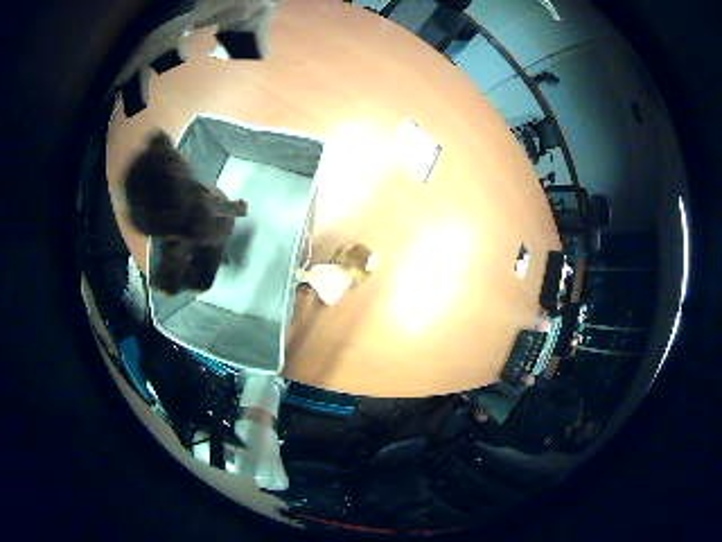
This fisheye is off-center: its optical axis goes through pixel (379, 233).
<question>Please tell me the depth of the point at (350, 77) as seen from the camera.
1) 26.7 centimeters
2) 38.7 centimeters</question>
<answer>2)</answer>
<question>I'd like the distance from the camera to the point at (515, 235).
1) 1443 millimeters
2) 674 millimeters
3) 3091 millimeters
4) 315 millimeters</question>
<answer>2)</answer>
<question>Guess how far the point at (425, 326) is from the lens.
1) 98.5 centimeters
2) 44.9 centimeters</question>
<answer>2)</answer>
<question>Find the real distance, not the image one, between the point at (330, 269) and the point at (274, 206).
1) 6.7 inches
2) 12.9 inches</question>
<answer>1)</answer>
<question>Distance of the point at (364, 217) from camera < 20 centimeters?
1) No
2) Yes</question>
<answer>1)</answer>
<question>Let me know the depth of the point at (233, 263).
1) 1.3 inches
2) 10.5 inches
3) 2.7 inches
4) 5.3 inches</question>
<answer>2)</answer>
